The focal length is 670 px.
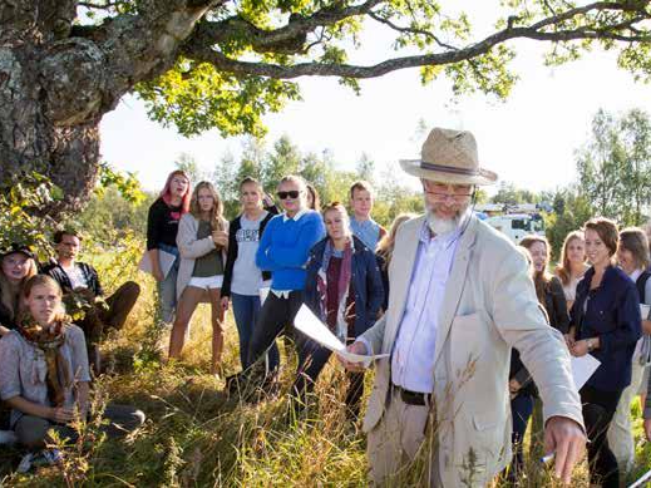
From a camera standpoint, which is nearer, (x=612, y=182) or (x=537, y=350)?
(x=537, y=350)

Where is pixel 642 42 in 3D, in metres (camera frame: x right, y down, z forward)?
(4.33, -2.76, 9.23)

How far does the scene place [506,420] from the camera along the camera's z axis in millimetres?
2762

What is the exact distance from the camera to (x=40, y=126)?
20.3 feet

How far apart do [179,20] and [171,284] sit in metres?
2.91

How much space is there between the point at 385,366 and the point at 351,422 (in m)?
1.43

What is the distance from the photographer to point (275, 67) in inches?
338

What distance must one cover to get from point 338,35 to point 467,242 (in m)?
8.47

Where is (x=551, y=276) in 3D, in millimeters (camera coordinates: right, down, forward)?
(1700, 246, 5076)

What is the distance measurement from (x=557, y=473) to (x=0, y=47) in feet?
19.6

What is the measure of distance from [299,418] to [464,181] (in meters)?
2.04

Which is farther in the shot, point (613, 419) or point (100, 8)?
point (100, 8)

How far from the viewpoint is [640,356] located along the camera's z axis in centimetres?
523

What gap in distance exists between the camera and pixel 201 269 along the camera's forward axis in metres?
6.81

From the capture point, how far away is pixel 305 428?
385cm

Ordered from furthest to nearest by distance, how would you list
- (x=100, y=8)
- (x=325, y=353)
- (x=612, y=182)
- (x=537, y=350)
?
(x=612, y=182), (x=100, y=8), (x=325, y=353), (x=537, y=350)

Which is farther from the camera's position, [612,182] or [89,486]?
[612,182]

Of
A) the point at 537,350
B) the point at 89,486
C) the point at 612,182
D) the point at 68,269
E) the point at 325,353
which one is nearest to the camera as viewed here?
the point at 537,350

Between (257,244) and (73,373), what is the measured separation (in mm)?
2214

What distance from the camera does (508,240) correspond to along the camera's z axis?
2.67m

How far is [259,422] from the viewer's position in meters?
4.06

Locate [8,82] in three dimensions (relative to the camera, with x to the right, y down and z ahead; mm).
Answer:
(-2867, -1462, 5960)

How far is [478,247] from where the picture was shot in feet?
8.83
